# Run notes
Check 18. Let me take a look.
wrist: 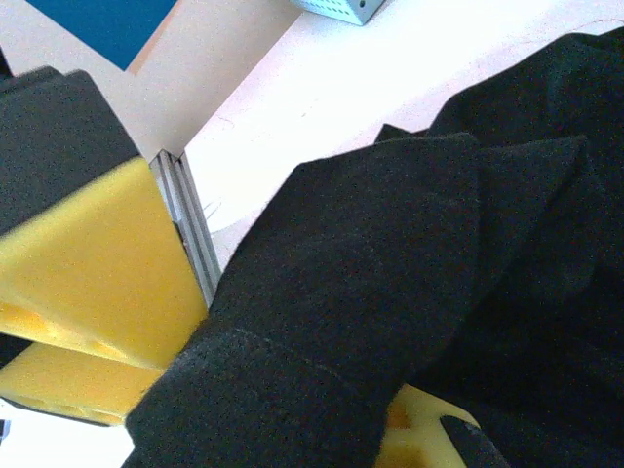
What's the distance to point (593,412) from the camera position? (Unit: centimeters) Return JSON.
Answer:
{"answer_cm": 17.0}
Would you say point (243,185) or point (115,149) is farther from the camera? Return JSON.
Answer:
{"answer": "point (243,185)"}
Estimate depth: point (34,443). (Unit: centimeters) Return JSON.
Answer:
{"answer_cm": 57.2}
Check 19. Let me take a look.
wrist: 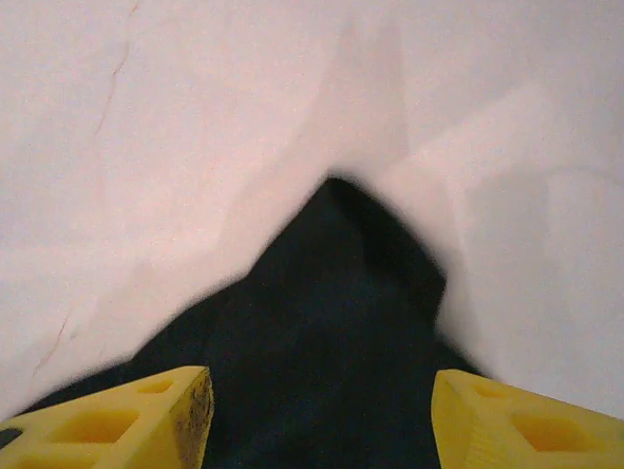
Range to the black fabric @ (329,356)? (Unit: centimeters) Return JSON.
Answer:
{"answer_cm": 18.0}
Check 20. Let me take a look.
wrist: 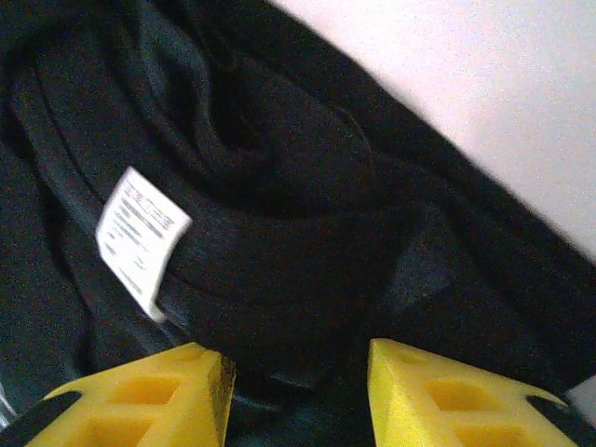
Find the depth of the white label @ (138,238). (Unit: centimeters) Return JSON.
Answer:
{"answer_cm": 8.6}
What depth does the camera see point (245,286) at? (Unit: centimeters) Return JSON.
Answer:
{"answer_cm": 8.0}
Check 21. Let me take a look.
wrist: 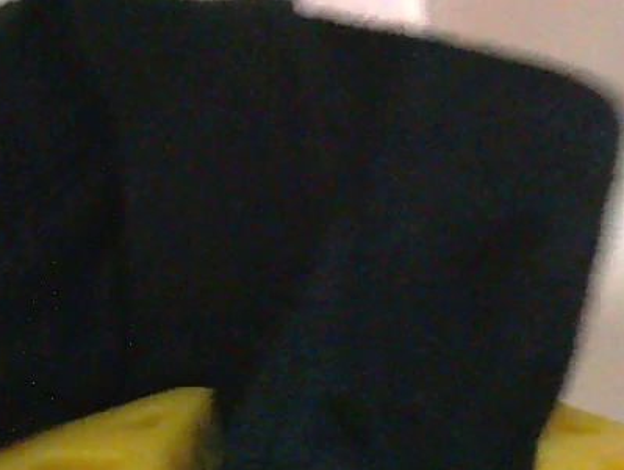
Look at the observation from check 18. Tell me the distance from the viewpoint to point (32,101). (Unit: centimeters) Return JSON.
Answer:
{"answer_cm": 7.6}
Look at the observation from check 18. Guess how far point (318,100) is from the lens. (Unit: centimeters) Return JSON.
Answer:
{"answer_cm": 46.8}
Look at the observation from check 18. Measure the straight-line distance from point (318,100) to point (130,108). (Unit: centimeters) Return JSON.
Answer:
{"answer_cm": 36.3}
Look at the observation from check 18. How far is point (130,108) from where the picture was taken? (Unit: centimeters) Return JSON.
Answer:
{"answer_cm": 64.2}
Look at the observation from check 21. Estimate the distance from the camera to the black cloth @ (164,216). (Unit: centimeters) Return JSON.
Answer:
{"answer_cm": 9.4}
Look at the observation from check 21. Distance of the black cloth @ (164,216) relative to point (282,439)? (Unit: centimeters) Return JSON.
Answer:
{"answer_cm": 3.9}
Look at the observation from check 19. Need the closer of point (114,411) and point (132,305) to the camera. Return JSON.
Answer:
{"answer": "point (114,411)"}
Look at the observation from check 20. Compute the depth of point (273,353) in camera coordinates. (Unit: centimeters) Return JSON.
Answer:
{"answer_cm": 8.2}
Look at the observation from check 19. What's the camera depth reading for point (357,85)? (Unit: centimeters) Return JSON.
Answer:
{"answer_cm": 17.2}
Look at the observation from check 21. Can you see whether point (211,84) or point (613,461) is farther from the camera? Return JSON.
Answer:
{"answer": "point (211,84)"}
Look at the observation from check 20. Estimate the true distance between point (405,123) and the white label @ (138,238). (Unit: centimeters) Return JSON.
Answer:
{"answer_cm": 7.0}
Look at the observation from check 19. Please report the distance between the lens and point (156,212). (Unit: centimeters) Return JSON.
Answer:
{"answer_cm": 22.1}
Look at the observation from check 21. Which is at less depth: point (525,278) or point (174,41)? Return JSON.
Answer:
{"answer": "point (525,278)"}
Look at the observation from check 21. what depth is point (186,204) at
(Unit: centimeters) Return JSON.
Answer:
{"answer_cm": 9.5}
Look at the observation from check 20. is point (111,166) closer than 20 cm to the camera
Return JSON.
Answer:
{"answer": true}
